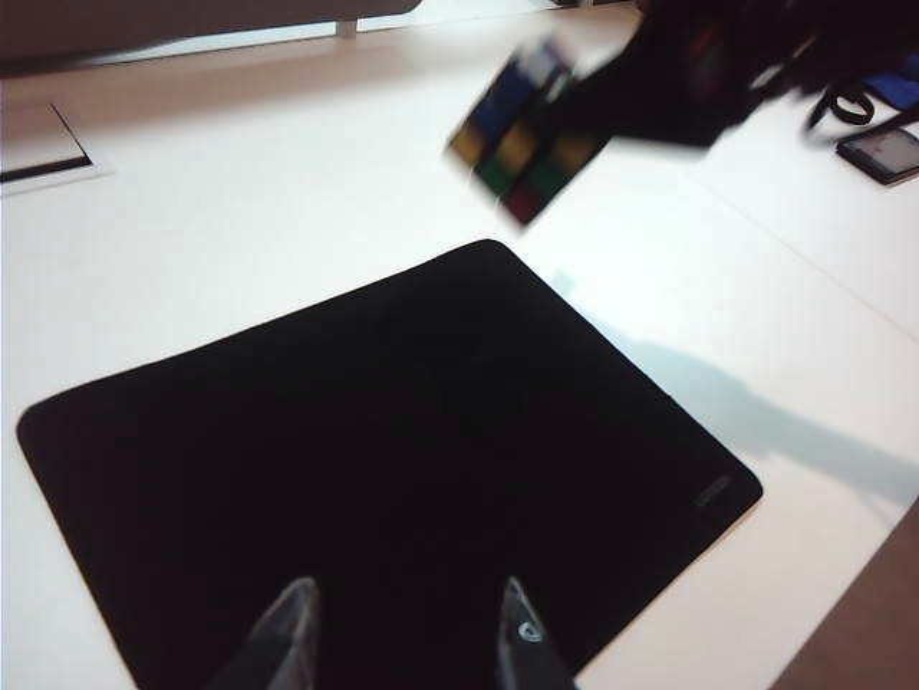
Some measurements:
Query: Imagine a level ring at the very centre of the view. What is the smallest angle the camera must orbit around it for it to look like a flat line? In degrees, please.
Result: 47 degrees
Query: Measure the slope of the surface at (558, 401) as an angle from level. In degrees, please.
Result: 0 degrees
